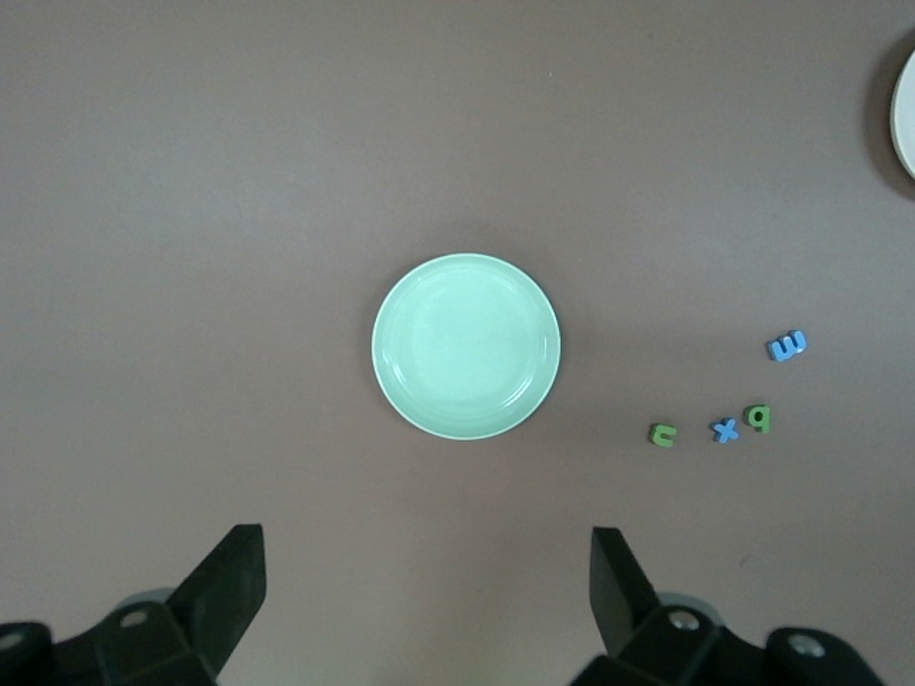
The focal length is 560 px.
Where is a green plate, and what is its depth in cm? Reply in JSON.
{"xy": [465, 336], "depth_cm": 60.6}
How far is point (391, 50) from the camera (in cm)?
56.4
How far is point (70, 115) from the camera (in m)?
0.564
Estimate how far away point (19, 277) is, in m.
0.587
